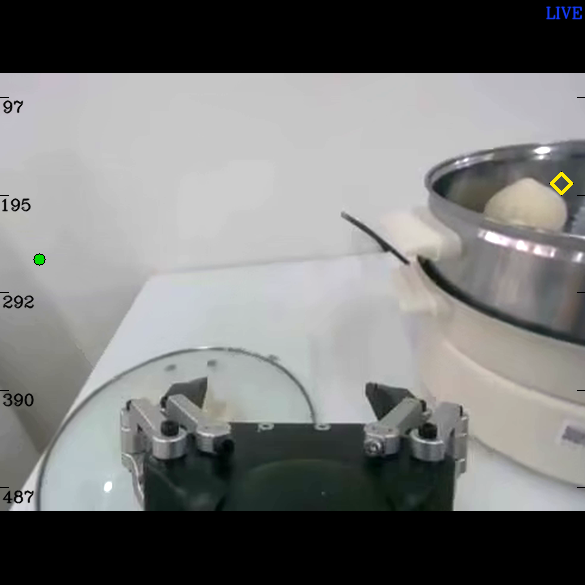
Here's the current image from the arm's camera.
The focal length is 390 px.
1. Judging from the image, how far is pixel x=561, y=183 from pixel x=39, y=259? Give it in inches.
33.5
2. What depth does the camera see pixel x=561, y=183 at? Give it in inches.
18.1
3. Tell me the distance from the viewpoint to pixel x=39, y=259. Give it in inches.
29.0
